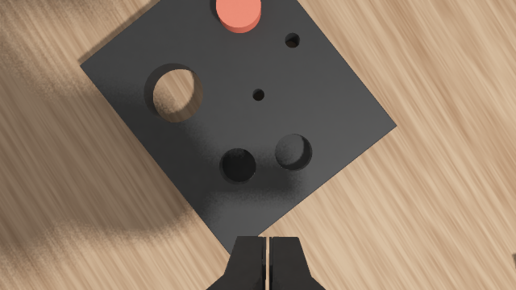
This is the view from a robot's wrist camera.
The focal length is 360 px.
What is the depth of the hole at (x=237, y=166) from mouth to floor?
0.013 m

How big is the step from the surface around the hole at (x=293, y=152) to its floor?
0.008 m

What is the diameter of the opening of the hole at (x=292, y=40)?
0.007 m

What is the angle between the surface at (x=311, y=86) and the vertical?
90°

